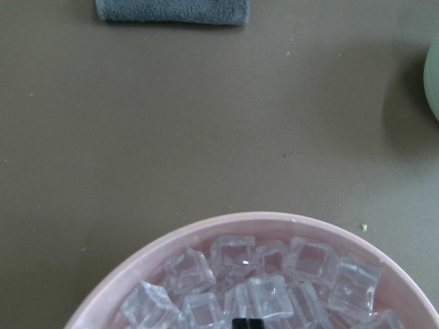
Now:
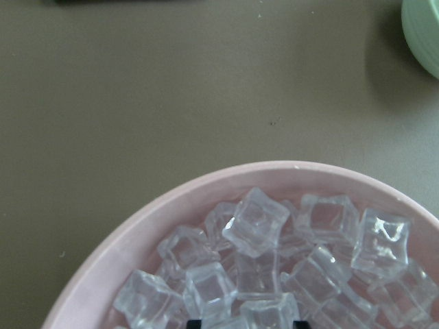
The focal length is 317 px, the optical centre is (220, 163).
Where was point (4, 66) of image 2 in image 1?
[54, 75]
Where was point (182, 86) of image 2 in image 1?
[208, 111]
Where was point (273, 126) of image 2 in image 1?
[286, 158]
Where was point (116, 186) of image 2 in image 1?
[137, 194]
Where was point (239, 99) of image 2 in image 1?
[258, 129]
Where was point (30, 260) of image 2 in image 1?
[55, 250]
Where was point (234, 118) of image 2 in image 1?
[251, 147]
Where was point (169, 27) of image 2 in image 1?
[204, 55]
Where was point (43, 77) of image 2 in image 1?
[87, 89]
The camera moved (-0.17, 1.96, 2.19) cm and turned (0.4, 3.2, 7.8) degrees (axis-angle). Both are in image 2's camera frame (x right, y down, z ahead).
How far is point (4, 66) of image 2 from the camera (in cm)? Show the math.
Match in image 1: (54, 75)
Lens distortion: small
With the camera's turn undone = (54, 75) rotated by (-0.4, -3.2, -7.8) degrees = (20, 100)
Disparity in y = 100 − 66 = 34 px
Pixels from centre = 100 − 163 = -63 px
Depth = (focal length × move down − pixels from centre × move ahead) / disparity = (317 × 1.96 − (-63) × 2.19) / 34 = (621.32 − (-137.97)) / 34 = 759.29 / 34 = 22.3 cm
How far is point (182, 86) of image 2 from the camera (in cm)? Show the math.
Match in image 1: (208, 111)
Lens distortion: small
With the camera's turn undone = (208, 111) rotated by (-0.4, -3.2, -7.8) degrees = (183, 116)
Disparity in y = 116 − 86 = 30 px
Pixels from centre = 116 − 163 = -47 px
Depth = (focal length × move down − pixels from centre × move ahead) / disparity = (317 × 1.96 − (-47) × 2.19) / 30 = (621.32 − (-102.93)) / 30 = 724.25 / 30 = 24.1 cm
